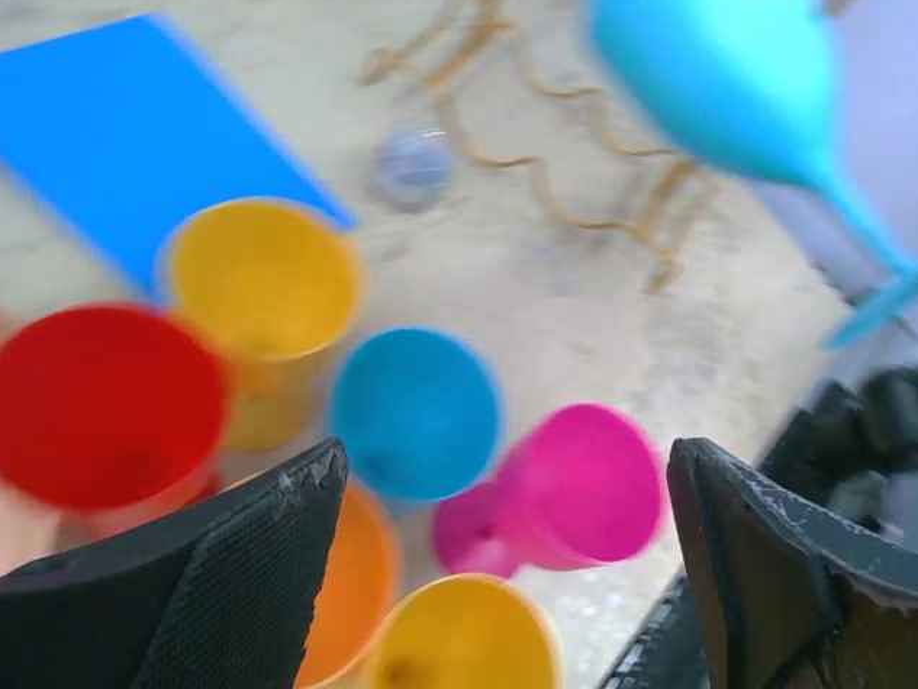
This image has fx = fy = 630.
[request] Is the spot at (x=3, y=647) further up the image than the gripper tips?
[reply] No.
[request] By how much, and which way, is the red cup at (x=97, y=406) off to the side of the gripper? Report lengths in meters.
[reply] 0.19 m left.
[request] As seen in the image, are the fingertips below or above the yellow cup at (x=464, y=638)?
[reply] Above.
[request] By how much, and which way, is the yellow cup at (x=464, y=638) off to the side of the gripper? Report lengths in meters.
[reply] 0.04 m left.
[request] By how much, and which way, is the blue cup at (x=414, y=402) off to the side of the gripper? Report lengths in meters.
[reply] 0.07 m left.
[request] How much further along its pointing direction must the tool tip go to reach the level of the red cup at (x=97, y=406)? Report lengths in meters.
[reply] 0.08 m.
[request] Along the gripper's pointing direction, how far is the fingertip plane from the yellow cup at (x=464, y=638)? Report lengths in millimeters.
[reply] 17 mm.
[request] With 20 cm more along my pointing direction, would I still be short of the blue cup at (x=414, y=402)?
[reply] No.
